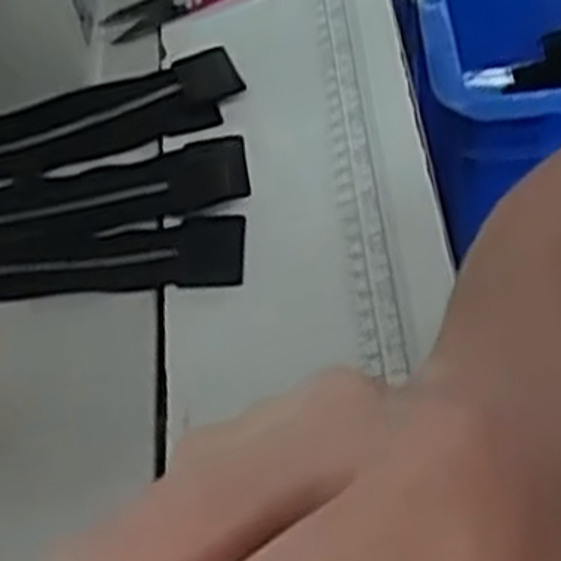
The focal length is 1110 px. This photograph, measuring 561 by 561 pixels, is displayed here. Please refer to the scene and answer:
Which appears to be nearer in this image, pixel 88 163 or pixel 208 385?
pixel 208 385

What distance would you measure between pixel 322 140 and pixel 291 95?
0.034m

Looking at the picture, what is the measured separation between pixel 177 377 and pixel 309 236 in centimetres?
8.5

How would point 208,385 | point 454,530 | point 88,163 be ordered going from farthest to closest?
point 88,163
point 208,385
point 454,530

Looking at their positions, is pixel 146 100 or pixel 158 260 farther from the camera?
pixel 146 100

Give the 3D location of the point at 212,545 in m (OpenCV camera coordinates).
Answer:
(-0.009, 0.034, 0.141)

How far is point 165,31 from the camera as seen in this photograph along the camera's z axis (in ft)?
1.797

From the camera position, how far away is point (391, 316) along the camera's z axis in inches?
16.39

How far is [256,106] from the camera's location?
498mm

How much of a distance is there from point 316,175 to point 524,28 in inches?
23.08

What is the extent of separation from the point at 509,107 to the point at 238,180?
0.557 feet

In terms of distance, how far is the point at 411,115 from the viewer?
19.22 inches

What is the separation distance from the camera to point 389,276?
42.8 centimetres

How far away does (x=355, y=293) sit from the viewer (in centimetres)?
42.4

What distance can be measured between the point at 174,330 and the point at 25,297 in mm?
68

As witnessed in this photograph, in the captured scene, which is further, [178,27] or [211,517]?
[178,27]

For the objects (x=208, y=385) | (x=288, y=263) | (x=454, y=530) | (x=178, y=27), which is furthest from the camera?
(x=178, y=27)

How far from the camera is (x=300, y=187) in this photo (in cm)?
46.3

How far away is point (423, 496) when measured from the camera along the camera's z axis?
0.464 ft

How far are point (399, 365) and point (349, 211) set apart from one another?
80 mm

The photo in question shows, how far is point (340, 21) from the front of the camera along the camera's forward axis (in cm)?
54.4

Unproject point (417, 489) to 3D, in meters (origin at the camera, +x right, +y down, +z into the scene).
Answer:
(0.018, 0.027, 0.142)

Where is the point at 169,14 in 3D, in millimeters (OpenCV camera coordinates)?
(-56, -134, 559)
